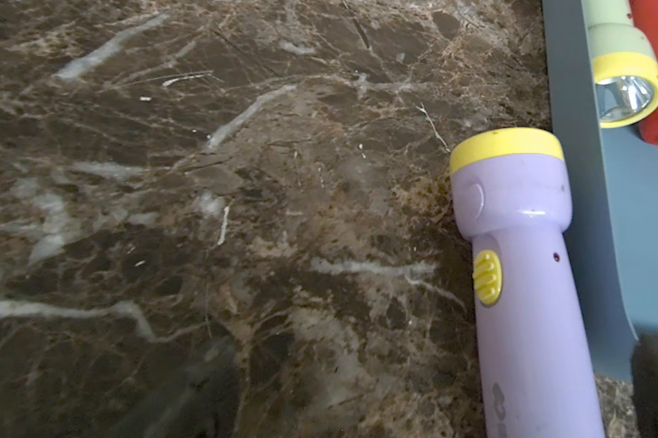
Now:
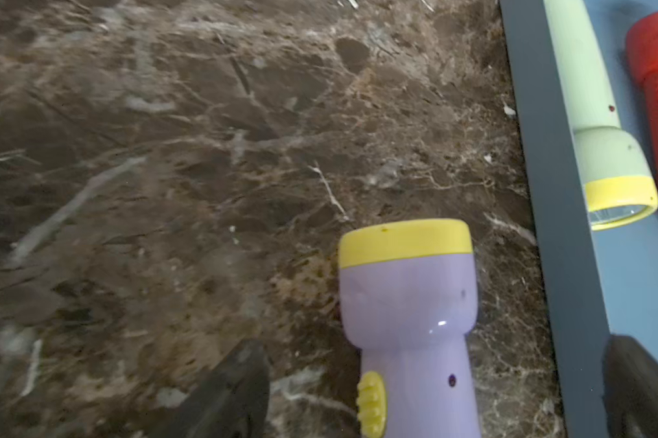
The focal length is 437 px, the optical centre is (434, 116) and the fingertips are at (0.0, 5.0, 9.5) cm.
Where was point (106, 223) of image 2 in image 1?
[270, 130]
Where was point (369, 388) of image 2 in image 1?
[485, 261]
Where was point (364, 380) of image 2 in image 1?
[479, 257]
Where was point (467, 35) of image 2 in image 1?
[540, 17]
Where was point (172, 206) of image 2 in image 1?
[316, 123]
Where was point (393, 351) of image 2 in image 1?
[506, 231]
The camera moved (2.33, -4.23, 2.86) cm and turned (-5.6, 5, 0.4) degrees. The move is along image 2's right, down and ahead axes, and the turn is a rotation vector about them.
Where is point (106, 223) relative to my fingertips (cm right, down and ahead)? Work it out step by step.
Same point in image 1: (270, 130)
Lens distortion: small
Corrected for the turn = (270, 130) rotated by (5.6, -5, -0.4) degrees = (225, 88)
Parallax in y = 88 - 223 = -135 px
Pixels from centre = 88 - 116 = -28 px
Depth = (focal length × move down - pixels from centre × move ahead) / parallax = (437 × (-4.23) - (-28) × 2.86) / (-135) = (-1848.51 - (-80.08)) / (-135) = -1768.43 / (-135) = 13.1 cm
Right of the camera ≈ -9.9 cm
Down from the camera ≈ 3.0 cm
From the fingertips = (right, down, depth) - fingertips = (-9.9, 3.0, 13.1) - (0.0, 5.0, 9.5) = (-9.9, -2.0, 3.6) cm
Is that point where the fingertips would close? no
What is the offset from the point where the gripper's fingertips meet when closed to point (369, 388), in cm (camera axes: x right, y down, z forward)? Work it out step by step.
Same point in image 1: (485, 261)
Lens distortion: small
Corrected for the turn = (485, 261) rotated by (5.6, -5, -0.4) degrees = (447, 214)
Parallax in y = 214 - 388 = -174 px
Pixels from centre = 214 - 116 = 98 px
Depth = (focal length × move down - pixels from centre × move ahead) / parallax = (437 × (-4.23) - 98 × 2.86) / (-174) = (-1848.51 - 280.28) / (-174) = -2128.79 / (-174) = 12.2 cm
Right of the camera ≈ -1.8 cm
Down from the camera ≈ 7.1 cm
From the fingertips = (right, down, depth) - fingertips = (-1.8, 7.1, 12.2) - (0.0, 5.0, 9.5) = (-1.8, 2.1, 2.7) cm
Is that point where the fingertips would close? no
